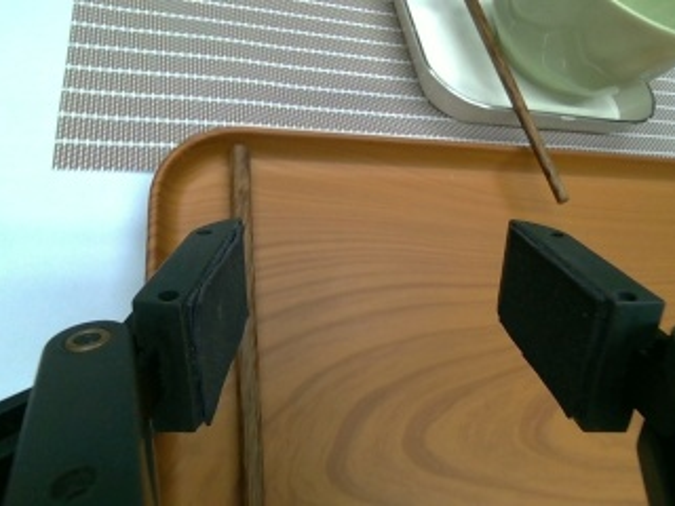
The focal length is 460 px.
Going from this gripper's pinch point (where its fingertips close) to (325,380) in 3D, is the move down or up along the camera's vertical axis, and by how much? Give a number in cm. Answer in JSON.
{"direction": "down", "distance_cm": 3.9}

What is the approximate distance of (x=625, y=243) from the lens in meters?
0.218

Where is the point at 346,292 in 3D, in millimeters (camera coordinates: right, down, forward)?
(4, 14, 164)

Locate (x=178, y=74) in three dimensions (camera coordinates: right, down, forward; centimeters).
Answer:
(-6.7, -7.6, 19.5)

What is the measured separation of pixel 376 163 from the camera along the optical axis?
0.195 meters

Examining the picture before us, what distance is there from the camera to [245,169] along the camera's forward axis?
173 mm

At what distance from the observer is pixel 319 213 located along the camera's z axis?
0.176m

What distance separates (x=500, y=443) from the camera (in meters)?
0.156

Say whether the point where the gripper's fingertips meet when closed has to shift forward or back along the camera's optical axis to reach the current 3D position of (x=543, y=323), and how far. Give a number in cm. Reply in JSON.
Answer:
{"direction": "back", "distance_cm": 2.1}

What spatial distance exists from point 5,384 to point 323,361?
9.1 cm

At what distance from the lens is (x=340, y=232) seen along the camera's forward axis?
0.175 meters

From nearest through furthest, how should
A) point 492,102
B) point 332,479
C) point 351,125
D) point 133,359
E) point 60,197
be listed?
point 133,359
point 332,479
point 60,197
point 351,125
point 492,102

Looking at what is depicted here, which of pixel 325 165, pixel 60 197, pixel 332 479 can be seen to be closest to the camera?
pixel 332 479

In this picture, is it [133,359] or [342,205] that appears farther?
[342,205]

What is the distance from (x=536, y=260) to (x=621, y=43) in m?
0.170

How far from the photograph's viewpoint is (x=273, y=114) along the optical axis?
0.656 feet

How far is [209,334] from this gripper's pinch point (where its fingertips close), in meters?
0.047

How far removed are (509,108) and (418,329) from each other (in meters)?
0.123

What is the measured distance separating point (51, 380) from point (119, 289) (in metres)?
0.094

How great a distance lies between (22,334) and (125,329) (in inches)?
3.41

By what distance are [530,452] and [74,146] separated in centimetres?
19.6

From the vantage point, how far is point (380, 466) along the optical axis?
0.464 feet

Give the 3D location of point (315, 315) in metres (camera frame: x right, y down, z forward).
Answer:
(-0.007, 0.021, 0.157)

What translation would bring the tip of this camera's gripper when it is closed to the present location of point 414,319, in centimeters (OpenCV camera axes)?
(1.7, 2.2, 5.6)

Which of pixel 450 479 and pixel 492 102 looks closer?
pixel 450 479

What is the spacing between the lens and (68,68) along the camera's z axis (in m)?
0.179

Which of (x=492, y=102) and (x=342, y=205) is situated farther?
(x=492, y=102)
